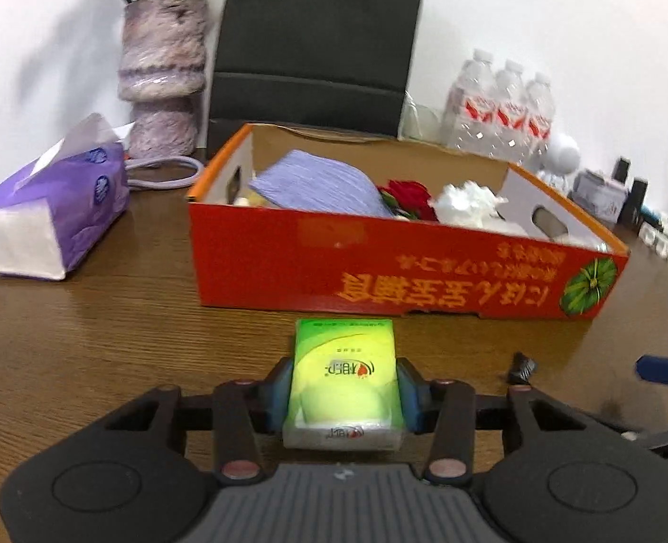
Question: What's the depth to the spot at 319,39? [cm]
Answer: It's 38.4 cm away.

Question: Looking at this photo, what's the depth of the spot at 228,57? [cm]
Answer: The depth is 38.1 cm.

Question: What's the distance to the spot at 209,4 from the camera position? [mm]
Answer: It's 404 mm away.

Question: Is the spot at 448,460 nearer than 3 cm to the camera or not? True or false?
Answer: false

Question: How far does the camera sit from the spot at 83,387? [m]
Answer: I'd estimate 0.147 m.

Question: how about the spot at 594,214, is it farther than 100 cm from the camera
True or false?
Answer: false

